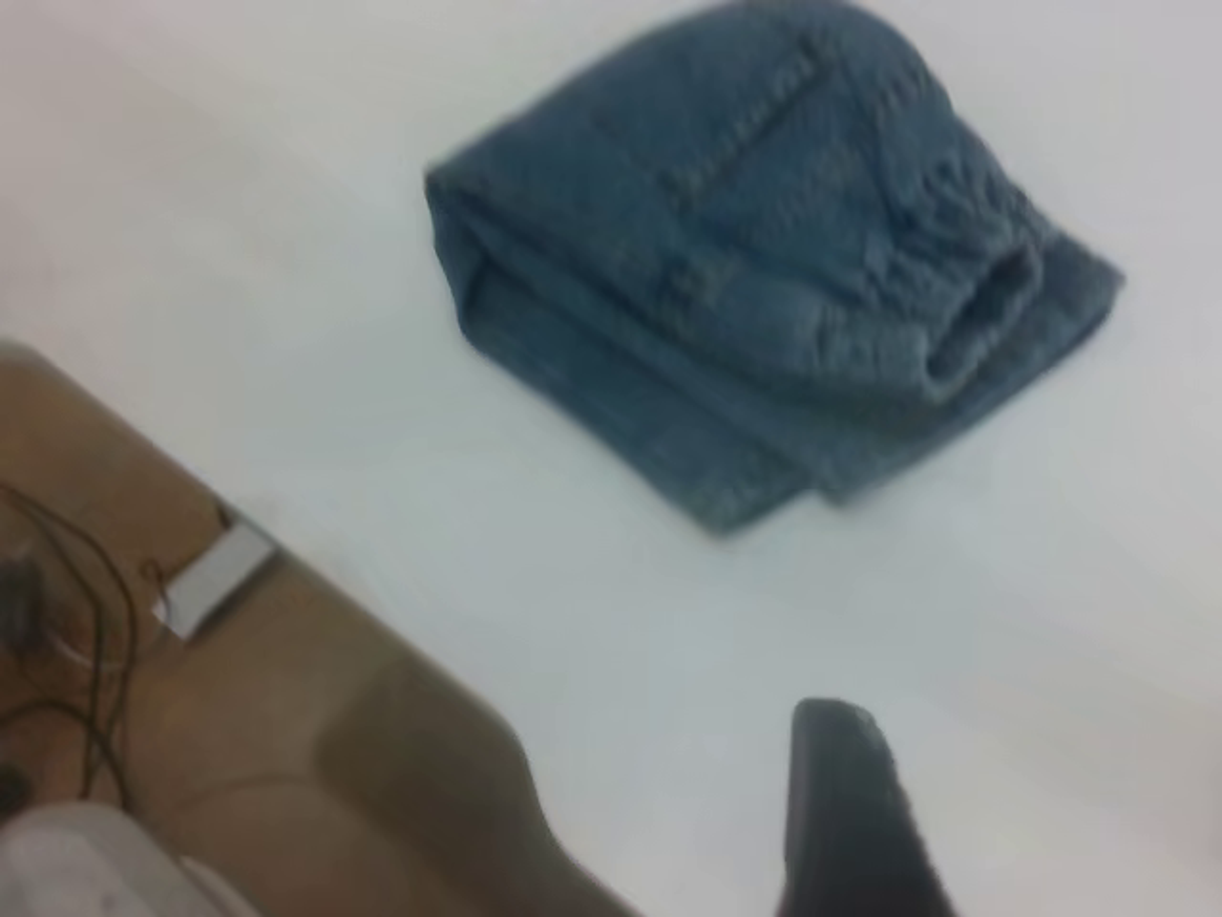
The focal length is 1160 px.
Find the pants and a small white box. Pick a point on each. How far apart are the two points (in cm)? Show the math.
Pants: pixel (766, 249), depth ≈ 55.1 cm
Small white box: pixel (209, 574), depth ≈ 50.6 cm
Offset in the image plane ≈ 29.0 cm
Depth offset = 55.1 − 50.6 = 4.5 cm
Total distance = √(offset in the image plane² + depth offset²) = √(29.0² + 4.5²) = 29.3 cm
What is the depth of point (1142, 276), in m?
0.56
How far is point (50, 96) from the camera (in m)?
0.66
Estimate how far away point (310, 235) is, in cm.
59.6
